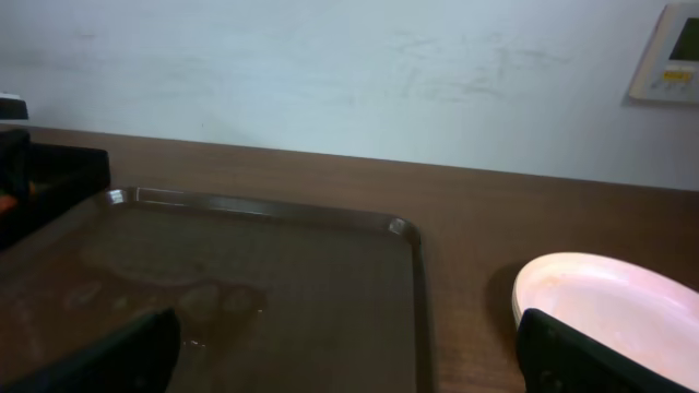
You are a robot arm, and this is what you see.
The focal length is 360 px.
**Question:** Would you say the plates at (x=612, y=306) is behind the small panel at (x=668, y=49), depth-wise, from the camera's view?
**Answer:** no

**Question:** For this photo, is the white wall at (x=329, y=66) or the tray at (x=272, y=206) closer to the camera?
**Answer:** the tray

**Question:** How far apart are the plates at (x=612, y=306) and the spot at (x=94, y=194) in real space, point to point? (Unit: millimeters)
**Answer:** about 604 mm

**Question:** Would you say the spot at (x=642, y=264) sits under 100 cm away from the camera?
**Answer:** yes

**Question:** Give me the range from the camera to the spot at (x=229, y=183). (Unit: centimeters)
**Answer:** about 51.2 cm

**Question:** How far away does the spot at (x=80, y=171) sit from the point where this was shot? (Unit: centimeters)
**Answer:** about 44.3 cm

